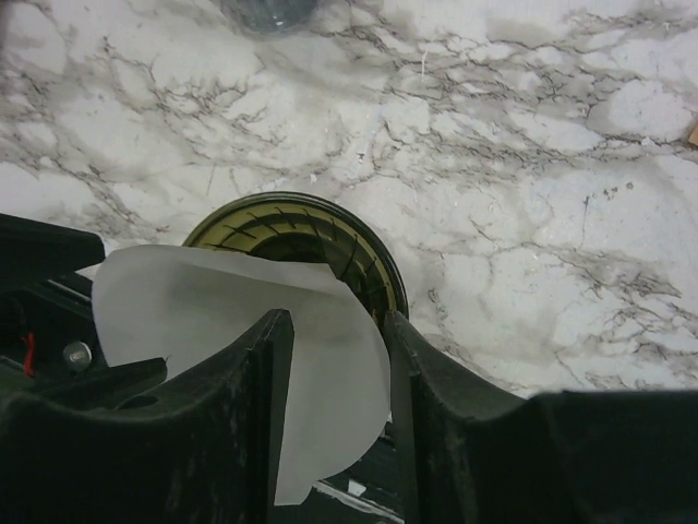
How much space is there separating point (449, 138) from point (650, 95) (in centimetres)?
16.3

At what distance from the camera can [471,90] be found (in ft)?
1.19

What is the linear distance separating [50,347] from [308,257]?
0.36m

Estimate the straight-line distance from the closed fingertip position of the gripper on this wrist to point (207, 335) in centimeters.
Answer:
6.0

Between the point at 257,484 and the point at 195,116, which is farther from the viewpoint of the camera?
the point at 195,116

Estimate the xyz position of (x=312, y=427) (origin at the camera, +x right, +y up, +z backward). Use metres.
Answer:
(-0.017, -0.070, -0.185)

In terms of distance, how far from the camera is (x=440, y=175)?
0.37 meters

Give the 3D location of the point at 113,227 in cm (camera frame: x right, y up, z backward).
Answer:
(-23.2, 3.6, -41.3)

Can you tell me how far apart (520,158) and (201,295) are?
29.7 centimetres

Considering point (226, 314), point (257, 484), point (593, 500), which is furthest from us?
point (226, 314)

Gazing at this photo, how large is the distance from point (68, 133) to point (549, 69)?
17.52 inches

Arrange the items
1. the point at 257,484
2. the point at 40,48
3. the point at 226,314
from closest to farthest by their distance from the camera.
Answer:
the point at 257,484
the point at 226,314
the point at 40,48

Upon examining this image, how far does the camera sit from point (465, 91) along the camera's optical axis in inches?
14.25

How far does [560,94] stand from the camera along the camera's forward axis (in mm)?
353

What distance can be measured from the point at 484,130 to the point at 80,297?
418 mm

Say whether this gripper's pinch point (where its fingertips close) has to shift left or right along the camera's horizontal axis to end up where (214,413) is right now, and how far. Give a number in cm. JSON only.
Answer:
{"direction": "left", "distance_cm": 1.7}

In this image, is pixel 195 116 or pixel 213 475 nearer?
pixel 213 475

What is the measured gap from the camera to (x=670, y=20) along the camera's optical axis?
0.34 meters

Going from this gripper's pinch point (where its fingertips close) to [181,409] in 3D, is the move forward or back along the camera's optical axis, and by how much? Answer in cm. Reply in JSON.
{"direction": "back", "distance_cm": 8.3}

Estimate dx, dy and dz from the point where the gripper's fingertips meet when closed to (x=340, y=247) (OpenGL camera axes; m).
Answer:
(0.000, 0.028, -0.050)

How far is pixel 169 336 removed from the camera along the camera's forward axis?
0.568ft

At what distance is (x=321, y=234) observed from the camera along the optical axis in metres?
0.20

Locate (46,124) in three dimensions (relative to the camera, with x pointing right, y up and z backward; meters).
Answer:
(-0.299, 0.137, -0.413)

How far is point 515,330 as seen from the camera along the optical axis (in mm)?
373

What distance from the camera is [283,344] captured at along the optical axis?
5.01 inches

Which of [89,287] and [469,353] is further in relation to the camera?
[89,287]

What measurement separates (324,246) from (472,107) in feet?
0.76
